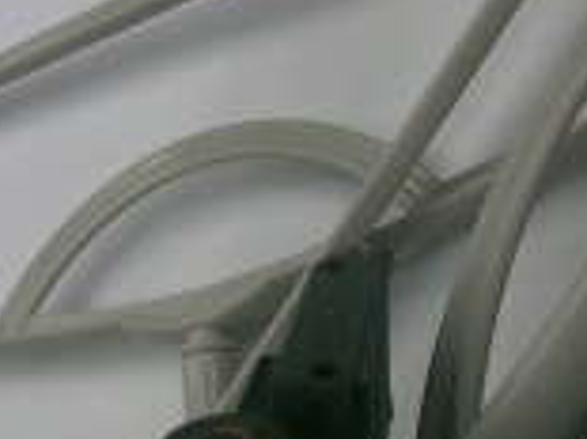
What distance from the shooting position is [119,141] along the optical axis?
0.244 m

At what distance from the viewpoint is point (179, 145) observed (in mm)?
213

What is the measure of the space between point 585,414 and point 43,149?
0.683 ft

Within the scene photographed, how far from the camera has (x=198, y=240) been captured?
8.41 inches

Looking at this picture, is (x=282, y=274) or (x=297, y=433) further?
(x=282, y=274)

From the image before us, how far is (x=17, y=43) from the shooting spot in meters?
0.287

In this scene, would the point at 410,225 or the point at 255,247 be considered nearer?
the point at 410,225

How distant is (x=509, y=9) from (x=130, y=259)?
4.52 inches

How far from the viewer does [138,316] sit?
0.658 feet

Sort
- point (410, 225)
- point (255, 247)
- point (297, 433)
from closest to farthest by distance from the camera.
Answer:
point (297, 433), point (410, 225), point (255, 247)

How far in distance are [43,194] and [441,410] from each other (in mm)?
185

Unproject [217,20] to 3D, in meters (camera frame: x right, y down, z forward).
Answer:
(-0.020, -0.057, 0.245)

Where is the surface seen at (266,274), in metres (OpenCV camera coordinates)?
(-0.005, 0.012, 0.188)

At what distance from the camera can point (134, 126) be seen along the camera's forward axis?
24.3 cm

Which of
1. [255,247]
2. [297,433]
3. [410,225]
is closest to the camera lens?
[297,433]

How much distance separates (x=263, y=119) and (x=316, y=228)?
0.102 feet

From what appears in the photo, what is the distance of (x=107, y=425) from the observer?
20.3 cm

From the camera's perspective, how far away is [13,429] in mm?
218

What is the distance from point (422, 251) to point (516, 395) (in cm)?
9.7

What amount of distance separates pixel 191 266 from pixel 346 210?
49 millimetres

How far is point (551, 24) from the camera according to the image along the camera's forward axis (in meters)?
0.189

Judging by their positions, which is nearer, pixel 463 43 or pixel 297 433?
pixel 297 433

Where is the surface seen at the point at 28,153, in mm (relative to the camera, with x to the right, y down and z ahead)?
(-77, -19, 261)
